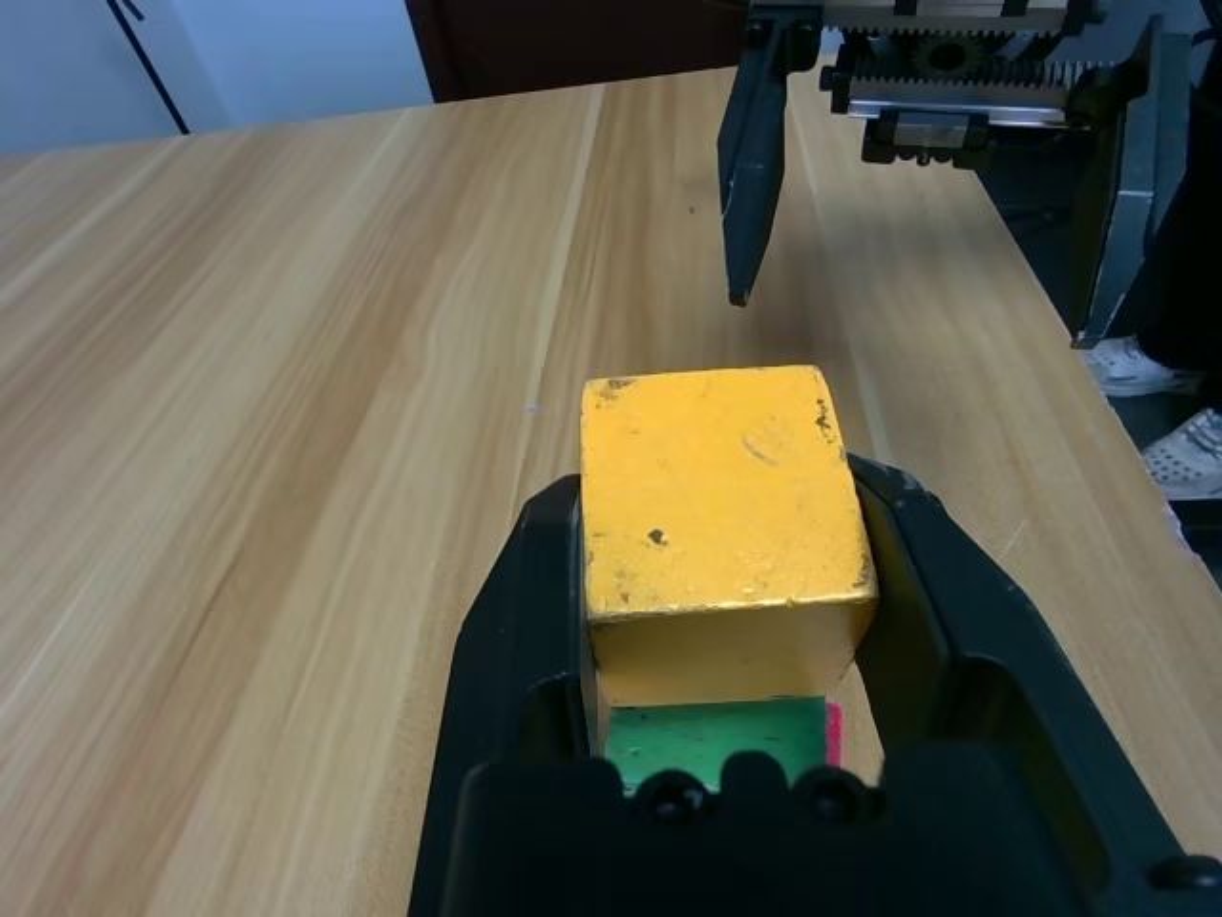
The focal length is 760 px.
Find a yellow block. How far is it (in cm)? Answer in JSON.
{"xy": [732, 591], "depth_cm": 10.2}
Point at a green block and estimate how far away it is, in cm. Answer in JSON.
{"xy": [694, 736], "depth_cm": 13.0}
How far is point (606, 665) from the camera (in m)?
0.114
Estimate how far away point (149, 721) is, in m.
0.237
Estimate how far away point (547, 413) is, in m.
0.316
